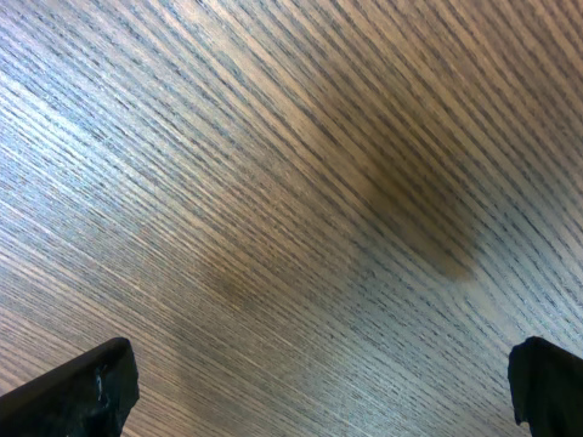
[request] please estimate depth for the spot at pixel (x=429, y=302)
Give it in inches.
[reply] 4.4 in
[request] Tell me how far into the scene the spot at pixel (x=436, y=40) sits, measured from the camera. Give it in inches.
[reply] 3.3 in
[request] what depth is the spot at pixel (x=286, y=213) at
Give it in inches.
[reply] 4.1 in
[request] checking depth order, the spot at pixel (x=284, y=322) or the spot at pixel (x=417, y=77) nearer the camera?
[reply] the spot at pixel (x=417, y=77)
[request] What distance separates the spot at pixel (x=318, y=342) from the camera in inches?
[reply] 4.8 in
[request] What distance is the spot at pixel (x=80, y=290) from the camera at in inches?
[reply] 4.9 in
